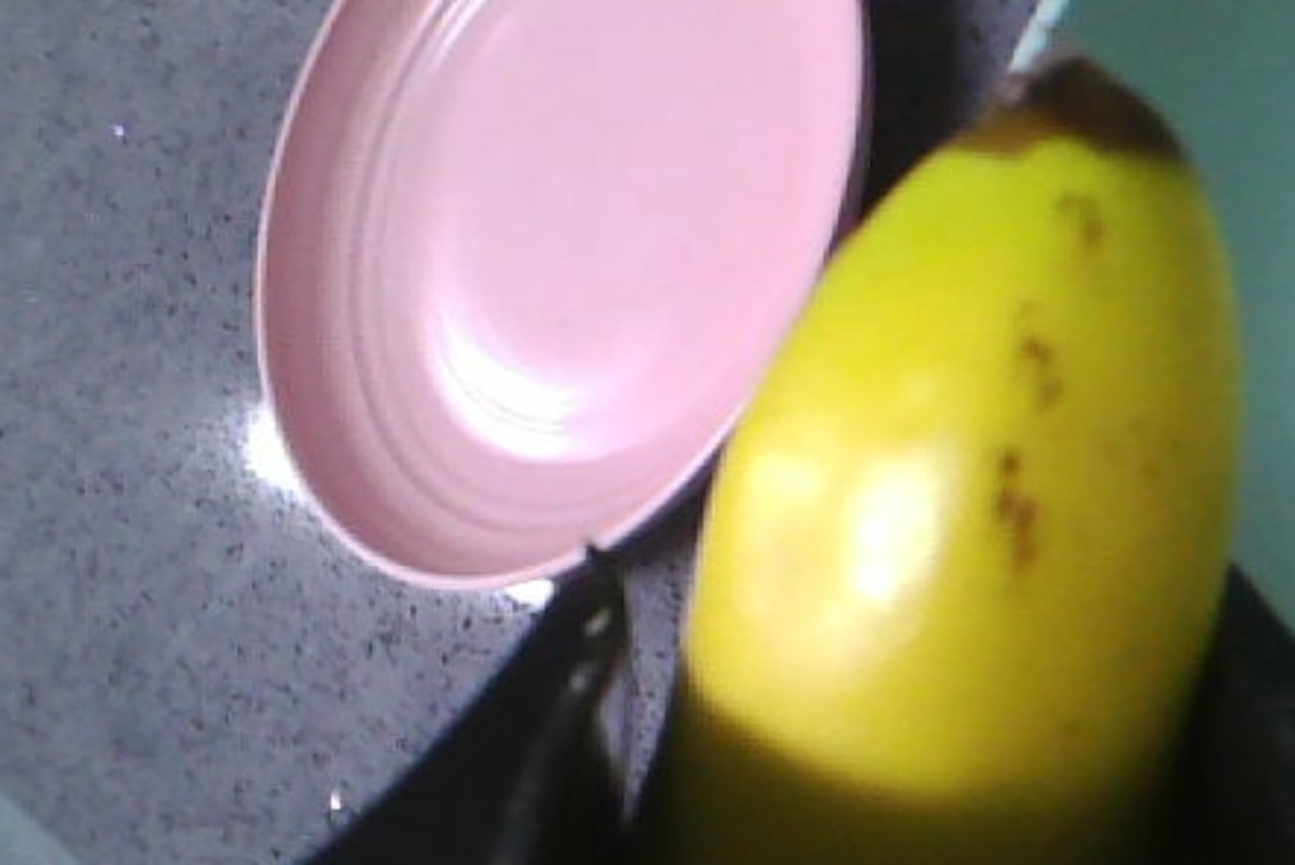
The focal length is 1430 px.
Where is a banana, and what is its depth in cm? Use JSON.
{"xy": [959, 570], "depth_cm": 8.2}
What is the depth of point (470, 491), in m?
0.351
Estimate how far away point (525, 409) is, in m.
0.352
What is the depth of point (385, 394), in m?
0.379
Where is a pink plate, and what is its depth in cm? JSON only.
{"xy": [569, 148], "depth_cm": 36.7}
